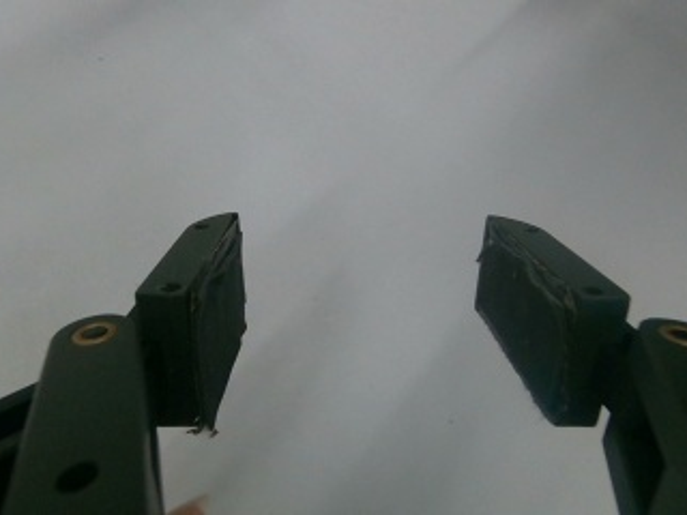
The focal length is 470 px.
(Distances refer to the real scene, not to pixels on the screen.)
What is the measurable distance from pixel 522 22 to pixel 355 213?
147 millimetres

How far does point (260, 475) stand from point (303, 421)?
20mm

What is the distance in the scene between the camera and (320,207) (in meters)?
0.179

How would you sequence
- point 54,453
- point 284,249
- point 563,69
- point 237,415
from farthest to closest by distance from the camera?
point 563,69, point 284,249, point 237,415, point 54,453

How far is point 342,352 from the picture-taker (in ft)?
0.527

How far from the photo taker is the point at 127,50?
7.39 inches

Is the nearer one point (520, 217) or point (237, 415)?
point (237, 415)

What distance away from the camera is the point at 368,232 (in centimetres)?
17.9

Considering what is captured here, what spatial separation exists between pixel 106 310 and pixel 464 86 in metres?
0.177

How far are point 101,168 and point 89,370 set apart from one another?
12.5 cm

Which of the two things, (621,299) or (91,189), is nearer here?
(621,299)

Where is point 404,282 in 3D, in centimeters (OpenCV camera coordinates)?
(2.3, 0.9, 17.5)

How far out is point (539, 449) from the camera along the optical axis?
0.533 ft

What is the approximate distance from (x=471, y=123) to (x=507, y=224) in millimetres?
117

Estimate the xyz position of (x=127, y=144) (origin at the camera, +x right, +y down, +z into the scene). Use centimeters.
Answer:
(-8.2, -4.3, 17.3)

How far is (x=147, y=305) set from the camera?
74mm

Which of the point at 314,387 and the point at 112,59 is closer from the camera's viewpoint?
the point at 314,387

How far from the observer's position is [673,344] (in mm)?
71

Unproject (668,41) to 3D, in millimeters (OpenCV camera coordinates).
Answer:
(178, -118, 257)

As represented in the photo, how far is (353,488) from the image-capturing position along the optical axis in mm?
146

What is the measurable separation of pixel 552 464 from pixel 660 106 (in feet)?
0.616

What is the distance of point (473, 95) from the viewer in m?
0.214

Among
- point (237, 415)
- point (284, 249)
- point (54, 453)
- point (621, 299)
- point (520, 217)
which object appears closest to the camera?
point (54, 453)
